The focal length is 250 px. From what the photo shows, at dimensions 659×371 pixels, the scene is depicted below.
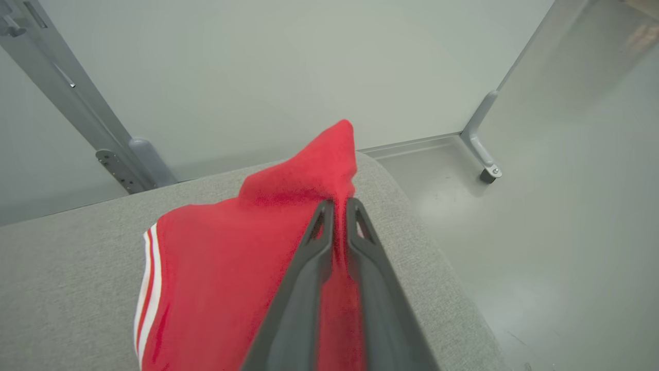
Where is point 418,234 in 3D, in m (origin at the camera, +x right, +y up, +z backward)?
(0.121, -0.064, -0.333)

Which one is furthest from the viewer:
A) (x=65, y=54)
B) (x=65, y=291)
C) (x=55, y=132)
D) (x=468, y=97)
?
(x=468, y=97)

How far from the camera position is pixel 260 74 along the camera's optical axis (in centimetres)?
52.8

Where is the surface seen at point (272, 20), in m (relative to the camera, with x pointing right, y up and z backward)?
(-0.100, 0.299, -0.451)

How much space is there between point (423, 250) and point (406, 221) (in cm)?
4.3

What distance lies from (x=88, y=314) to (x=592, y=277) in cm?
95.0

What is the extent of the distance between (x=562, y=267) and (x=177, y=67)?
970 millimetres

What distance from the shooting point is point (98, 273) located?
0.812ft

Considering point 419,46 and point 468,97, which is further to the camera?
point 468,97

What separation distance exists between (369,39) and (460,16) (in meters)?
0.217

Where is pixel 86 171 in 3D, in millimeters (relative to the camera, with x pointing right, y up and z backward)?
(-557, 33, -566)

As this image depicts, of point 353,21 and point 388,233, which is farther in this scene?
point 353,21

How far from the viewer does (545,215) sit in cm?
69.2

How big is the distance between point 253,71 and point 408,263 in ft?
1.527

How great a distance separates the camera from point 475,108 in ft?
2.794

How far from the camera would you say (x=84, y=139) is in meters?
0.506

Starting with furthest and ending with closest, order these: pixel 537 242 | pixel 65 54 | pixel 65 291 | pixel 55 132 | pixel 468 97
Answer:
pixel 468 97, pixel 537 242, pixel 55 132, pixel 65 54, pixel 65 291

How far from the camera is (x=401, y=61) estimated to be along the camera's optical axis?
60.8cm

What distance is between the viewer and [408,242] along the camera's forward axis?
0.322 meters

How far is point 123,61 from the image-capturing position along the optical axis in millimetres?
426

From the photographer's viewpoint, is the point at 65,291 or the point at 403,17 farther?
the point at 403,17

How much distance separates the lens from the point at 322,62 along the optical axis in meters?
0.548

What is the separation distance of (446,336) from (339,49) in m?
0.536
